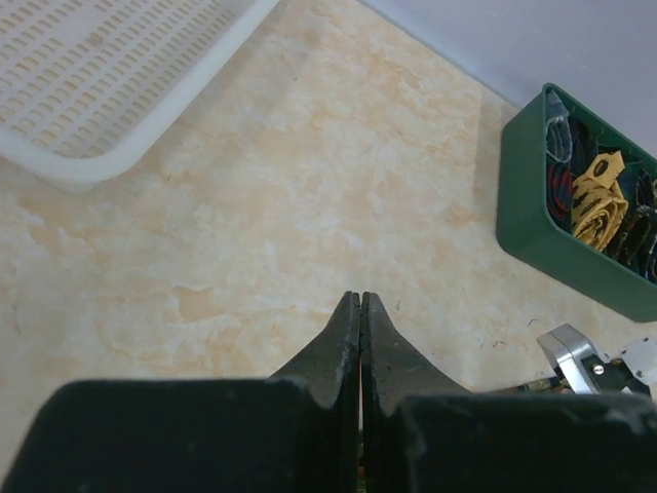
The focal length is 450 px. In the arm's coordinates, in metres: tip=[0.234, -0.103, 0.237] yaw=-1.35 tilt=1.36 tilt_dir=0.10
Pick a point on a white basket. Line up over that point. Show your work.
White basket: at (61, 79)
Spot straight below the gripper: (212, 390)
Gap right in the picture ~ -0.157 m
Gap up in the picture ~ 0.225 m
Picture right, in the arm's axes = (cos(yaw), sin(yaw)) = (cos(-1.35), sin(-1.35)) = (0.219, -0.976)
Picture up, in the arm's axes = (-sin(yaw), cos(yaw)) = (0.976, 0.219)
Move = gap right * picture right + gap up * picture up = -0.157 * (0.219, -0.976) + 0.225 * (0.976, 0.219) = (0.185, 0.203) m
New position = tip + move = (0.234, -0.103) + (0.185, 0.203) = (0.419, 0.100) m
Length of the move = sqrt(0.185**2 + 0.203**2) = 0.275 m
Lined up before the move (within 0.02 m)? 0.275 >= 0.02, so no
